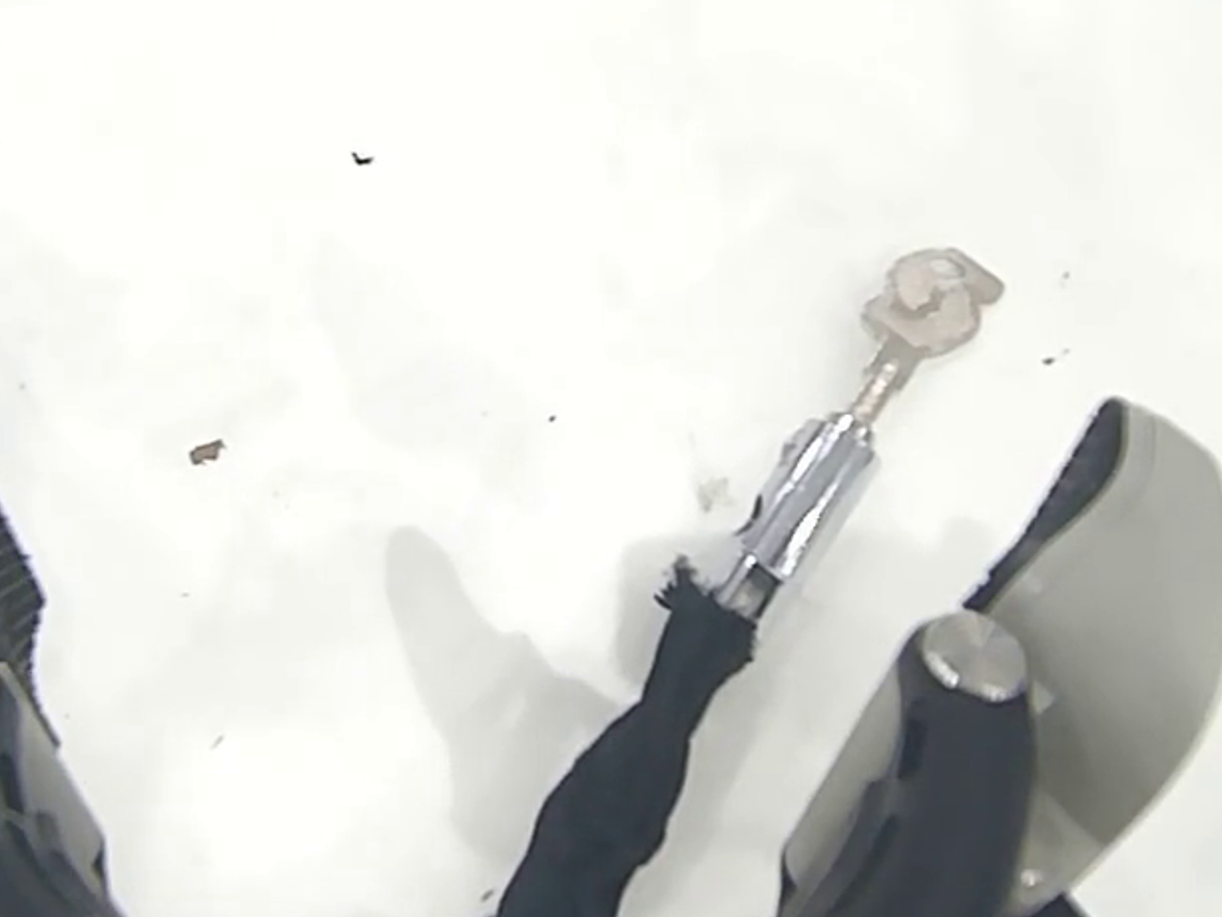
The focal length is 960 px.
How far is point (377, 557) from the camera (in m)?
0.243
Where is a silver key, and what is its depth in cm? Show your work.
Position in the image: (937, 294)
Endpoints: (854, 416), (963, 256)
Size in the image = sqrt((963 - 854)^2 + (416 - 256)^2) = 194 px
Actual size ≈ 4.7 cm
Distance from the camera = focal length * actual size / size in the image = 960 * 4.7 / 194 = 23.3 cm
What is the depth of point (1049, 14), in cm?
22.6
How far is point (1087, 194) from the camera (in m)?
0.214
